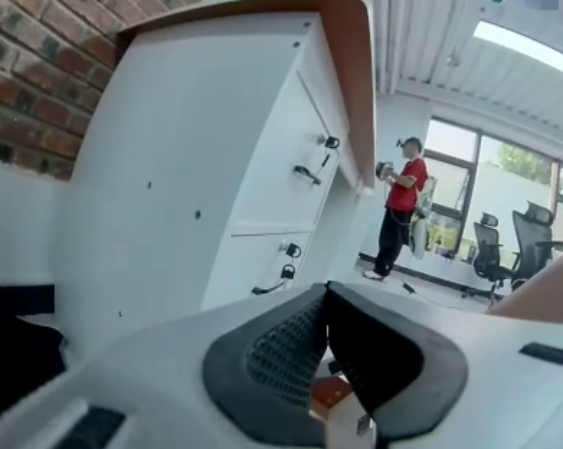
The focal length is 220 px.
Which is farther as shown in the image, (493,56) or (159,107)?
(493,56)

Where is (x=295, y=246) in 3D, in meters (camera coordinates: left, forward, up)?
(-0.023, 0.357, -0.036)

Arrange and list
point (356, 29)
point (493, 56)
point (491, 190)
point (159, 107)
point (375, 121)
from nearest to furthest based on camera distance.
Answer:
point (356, 29) < point (159, 107) < point (375, 121) < point (493, 56) < point (491, 190)

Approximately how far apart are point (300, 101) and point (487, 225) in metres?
3.37

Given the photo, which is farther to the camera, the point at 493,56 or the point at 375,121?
the point at 493,56

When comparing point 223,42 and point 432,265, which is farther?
point 432,265

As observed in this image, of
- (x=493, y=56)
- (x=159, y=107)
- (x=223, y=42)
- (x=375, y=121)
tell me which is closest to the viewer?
(x=223, y=42)

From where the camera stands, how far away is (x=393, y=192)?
6.784 ft

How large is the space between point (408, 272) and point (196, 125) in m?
3.25

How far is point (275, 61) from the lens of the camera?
0.636ft

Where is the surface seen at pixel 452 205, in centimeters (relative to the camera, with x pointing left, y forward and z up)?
(-258.8, 271.6, 19.0)

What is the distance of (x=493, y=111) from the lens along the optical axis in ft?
6.70

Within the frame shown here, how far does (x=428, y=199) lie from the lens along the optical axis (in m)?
2.00

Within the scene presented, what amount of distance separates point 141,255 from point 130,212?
0.06 m

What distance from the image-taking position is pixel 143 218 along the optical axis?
0.26m

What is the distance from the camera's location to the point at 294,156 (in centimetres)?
27.8

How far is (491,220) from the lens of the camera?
7.177 feet

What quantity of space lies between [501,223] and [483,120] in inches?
67.25

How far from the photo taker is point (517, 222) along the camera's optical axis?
1.12 meters

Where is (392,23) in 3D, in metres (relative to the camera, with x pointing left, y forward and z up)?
(-1.085, 1.436, 2.028)

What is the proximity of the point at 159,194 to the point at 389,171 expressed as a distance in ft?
7.35

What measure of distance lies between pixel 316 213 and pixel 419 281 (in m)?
2.98

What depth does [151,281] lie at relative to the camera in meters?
0.26
